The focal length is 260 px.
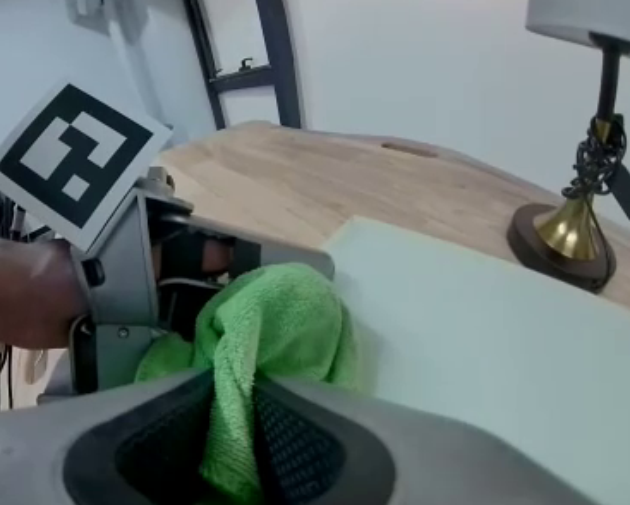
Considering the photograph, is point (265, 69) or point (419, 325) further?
point (265, 69)

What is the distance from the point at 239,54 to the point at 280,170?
137.8cm

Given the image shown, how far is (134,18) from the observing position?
4.378 ft

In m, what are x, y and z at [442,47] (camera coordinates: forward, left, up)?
(0.644, -0.407, 0.578)

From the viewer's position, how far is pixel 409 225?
1.025 feet

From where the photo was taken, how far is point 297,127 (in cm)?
124.4

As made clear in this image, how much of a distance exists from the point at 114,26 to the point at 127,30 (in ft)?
0.431

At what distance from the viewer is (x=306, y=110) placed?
1.205 metres

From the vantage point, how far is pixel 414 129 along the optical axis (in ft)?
2.871

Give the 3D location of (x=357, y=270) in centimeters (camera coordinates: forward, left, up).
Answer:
(18.4, -3.0, -1.2)

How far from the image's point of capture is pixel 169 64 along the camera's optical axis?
138.8 cm

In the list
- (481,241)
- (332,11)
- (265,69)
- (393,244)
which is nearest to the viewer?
(393,244)

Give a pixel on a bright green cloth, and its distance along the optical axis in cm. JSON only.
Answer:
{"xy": [275, 318], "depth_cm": 10.9}

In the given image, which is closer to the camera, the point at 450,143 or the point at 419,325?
the point at 419,325

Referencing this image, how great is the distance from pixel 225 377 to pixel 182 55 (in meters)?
2.150

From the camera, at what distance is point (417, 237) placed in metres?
0.207

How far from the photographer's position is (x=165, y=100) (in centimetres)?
176.0

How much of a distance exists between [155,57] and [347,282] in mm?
2371
